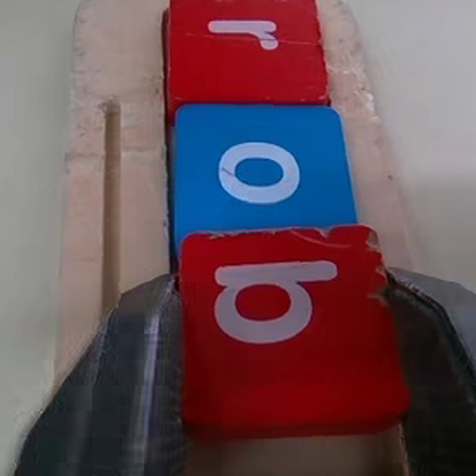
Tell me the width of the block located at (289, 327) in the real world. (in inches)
1.1 inches
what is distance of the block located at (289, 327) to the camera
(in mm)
88 millimetres
